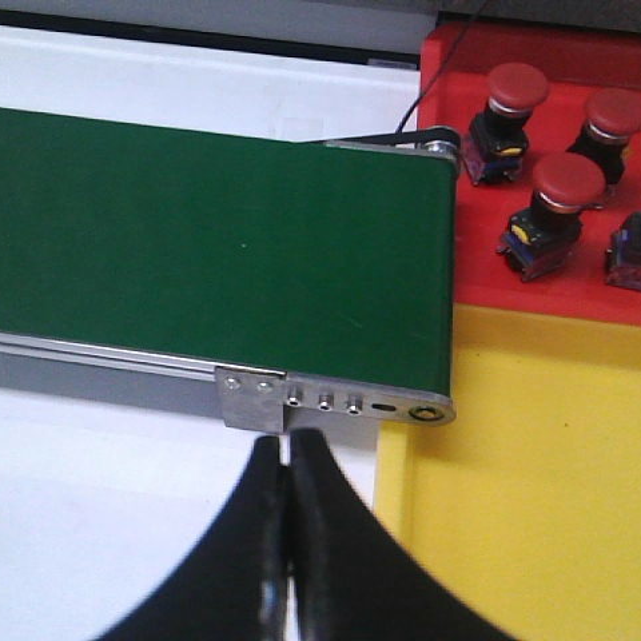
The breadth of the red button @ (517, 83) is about 34mm.
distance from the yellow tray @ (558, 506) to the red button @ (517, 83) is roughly 244mm
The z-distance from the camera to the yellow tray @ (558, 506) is 339mm.
